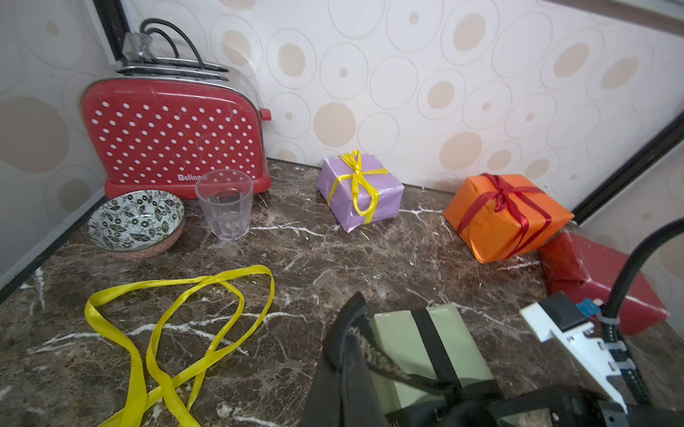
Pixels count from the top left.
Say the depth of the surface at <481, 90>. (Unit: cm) Looks like 53.2 cm.
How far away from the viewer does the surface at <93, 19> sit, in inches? Roughly 16.8 in.
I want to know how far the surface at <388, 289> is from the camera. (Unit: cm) Somewhere near 41.2 cm.
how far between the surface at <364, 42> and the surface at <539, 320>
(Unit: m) It's about 0.508 m.
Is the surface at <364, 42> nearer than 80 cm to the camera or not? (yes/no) Yes
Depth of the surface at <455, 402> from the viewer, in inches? Depth: 9.9 in.
